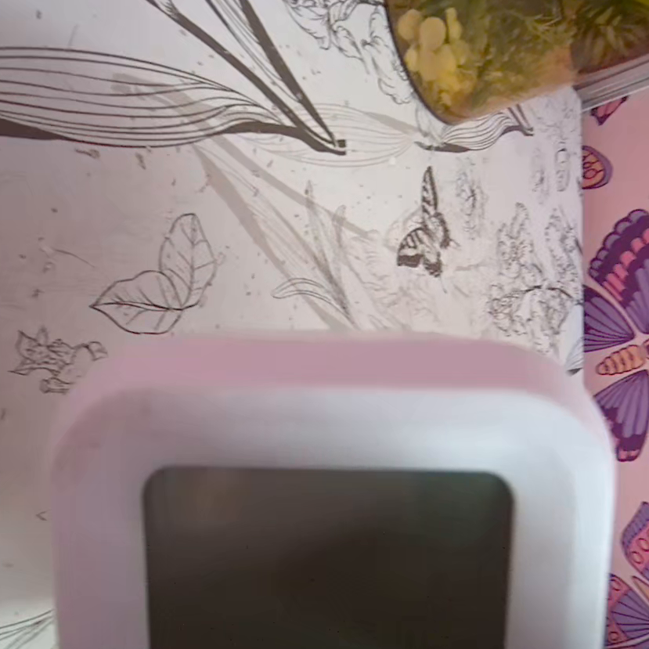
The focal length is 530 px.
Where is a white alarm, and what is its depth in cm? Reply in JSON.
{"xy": [422, 465], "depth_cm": 6.3}
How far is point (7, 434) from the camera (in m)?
0.18
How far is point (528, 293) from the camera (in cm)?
53.2
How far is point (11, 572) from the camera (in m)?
0.18
